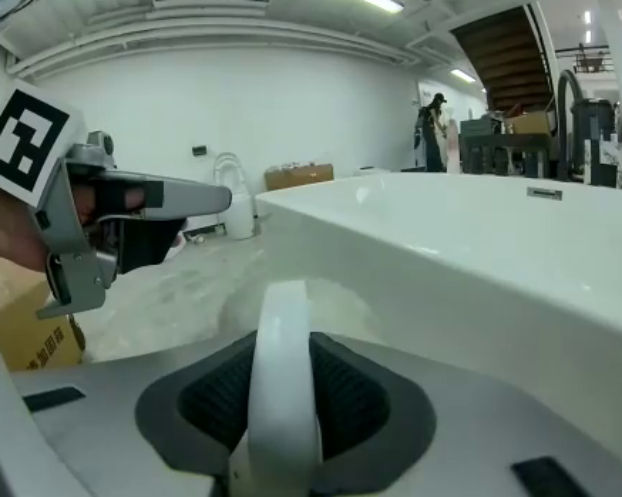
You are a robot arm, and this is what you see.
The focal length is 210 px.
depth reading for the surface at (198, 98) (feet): 7
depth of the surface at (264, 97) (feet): 8
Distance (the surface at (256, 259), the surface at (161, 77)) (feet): 9
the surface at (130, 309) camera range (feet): 3
